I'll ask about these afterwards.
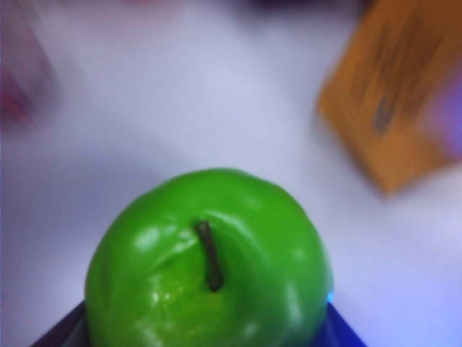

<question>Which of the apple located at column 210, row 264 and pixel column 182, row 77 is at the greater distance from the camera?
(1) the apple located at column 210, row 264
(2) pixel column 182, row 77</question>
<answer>(2)</answer>
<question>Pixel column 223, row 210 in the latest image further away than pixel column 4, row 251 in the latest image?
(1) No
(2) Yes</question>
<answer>(1)</answer>
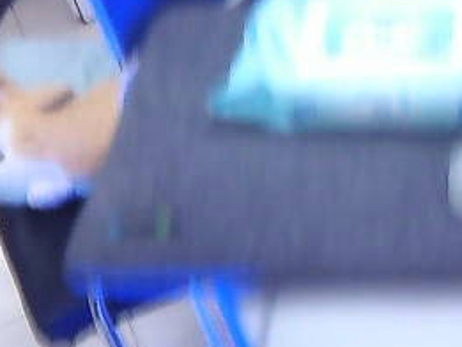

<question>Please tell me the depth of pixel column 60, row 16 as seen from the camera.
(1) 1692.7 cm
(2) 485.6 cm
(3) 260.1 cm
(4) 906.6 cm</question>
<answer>(3)</answer>
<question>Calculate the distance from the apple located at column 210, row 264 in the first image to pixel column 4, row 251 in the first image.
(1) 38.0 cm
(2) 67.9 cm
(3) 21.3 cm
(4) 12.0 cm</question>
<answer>(3)</answer>
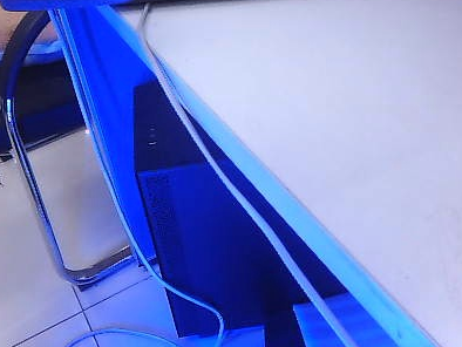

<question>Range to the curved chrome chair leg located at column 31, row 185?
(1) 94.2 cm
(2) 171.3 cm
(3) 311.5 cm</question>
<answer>(1)</answer>
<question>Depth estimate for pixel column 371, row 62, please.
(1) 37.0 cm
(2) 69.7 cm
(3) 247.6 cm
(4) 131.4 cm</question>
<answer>(1)</answer>
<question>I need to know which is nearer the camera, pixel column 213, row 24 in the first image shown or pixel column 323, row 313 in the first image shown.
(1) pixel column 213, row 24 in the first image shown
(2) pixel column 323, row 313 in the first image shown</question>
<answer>(2)</answer>
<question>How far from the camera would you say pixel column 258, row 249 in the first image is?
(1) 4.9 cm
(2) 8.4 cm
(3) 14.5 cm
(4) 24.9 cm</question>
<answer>(2)</answer>
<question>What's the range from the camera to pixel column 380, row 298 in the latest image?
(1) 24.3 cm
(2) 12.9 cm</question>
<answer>(1)</answer>
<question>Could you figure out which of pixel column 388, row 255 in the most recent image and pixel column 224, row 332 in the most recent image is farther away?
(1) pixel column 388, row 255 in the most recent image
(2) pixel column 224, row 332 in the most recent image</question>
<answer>(2)</answer>
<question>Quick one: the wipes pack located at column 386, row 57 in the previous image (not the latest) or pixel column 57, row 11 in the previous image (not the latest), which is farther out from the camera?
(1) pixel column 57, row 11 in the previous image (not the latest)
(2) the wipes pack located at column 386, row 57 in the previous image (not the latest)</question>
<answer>(1)</answer>
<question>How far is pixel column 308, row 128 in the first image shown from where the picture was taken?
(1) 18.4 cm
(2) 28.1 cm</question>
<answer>(2)</answer>
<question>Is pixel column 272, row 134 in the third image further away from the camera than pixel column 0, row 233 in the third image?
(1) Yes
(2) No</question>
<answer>(2)</answer>
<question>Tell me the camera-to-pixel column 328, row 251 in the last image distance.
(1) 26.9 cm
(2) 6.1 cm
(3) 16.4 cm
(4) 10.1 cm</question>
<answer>(1)</answer>
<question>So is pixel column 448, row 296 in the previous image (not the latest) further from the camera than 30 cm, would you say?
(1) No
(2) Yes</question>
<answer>(2)</answer>
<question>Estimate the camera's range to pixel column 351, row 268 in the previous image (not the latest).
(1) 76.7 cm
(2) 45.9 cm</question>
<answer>(2)</answer>
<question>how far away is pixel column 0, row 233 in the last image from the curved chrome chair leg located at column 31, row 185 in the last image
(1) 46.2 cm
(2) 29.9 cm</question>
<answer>(1)</answer>
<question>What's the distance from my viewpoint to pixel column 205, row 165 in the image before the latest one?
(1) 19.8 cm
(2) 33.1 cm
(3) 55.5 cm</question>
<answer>(3)</answer>
